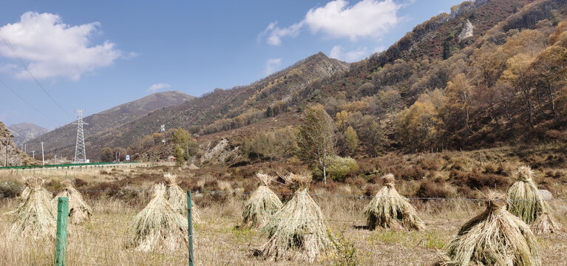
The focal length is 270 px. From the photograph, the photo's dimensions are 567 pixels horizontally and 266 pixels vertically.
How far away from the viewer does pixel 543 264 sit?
15.5ft

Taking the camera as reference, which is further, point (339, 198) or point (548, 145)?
point (548, 145)

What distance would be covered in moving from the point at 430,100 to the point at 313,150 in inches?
2104

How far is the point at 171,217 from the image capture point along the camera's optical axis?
6.11 metres

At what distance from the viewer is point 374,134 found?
55656 millimetres

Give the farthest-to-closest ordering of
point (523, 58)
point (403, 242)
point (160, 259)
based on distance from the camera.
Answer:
point (523, 58) > point (403, 242) > point (160, 259)

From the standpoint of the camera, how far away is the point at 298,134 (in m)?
24.9

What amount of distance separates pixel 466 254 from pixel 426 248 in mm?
2342

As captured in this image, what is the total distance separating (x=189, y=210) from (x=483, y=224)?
4339 mm

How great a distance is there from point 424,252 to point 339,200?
667 centimetres

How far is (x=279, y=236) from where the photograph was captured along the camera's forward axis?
17.7 ft

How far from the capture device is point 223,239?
7219 mm

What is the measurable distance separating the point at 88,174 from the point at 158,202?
2790 cm

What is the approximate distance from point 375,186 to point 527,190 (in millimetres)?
10048

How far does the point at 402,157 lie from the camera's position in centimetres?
3544

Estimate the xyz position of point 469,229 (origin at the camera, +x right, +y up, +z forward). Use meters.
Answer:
(2.87, -1.49, 4.22)

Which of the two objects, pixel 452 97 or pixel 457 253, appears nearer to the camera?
pixel 457 253

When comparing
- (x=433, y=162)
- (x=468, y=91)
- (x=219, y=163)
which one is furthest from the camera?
(x=219, y=163)

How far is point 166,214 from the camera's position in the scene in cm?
609

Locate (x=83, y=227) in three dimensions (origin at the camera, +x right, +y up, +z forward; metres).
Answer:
(-6.18, -2.91, 8.43)

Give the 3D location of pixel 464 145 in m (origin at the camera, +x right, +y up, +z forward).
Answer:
(26.57, -1.79, 40.12)

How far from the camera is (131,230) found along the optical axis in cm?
603
